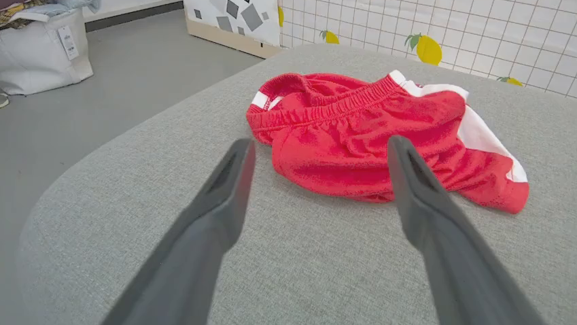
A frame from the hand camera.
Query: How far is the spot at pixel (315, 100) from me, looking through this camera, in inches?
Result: 11.6 inches.
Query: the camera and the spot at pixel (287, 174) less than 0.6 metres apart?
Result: Yes.
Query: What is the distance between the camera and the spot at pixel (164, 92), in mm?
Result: 1077 millimetres.
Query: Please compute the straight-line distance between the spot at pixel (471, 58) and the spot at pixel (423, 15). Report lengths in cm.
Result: 17.3 centimetres.
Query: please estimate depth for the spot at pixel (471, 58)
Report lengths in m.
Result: 0.839 metres.
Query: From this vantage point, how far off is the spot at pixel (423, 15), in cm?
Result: 85.0 centimetres.
